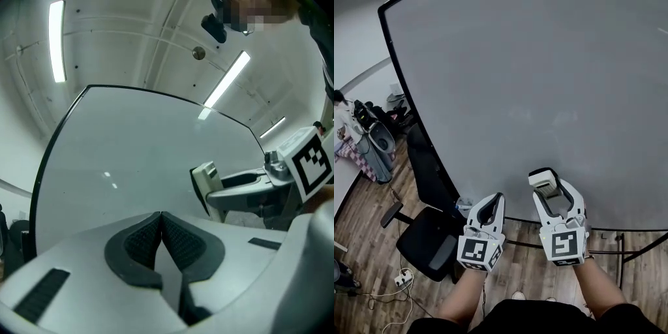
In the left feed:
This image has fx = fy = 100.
Along the viewing direction, how far away is the eraser at <205, 186>? Tell me briefly.

Estimated at 6.3 in.

Estimate the true distance between the spot at <146, 86> and the eraser at <205, 186>. Tell me briefly.

Close to 96.3 in.

how far away is the spot at <113, 210> from the camera in this shot
Tell me briefly.

6.7 in, roughly.

Say the depth of the spot at <175, 210>. Tell me briefly.

It's roughly 8.4 in from the lens.

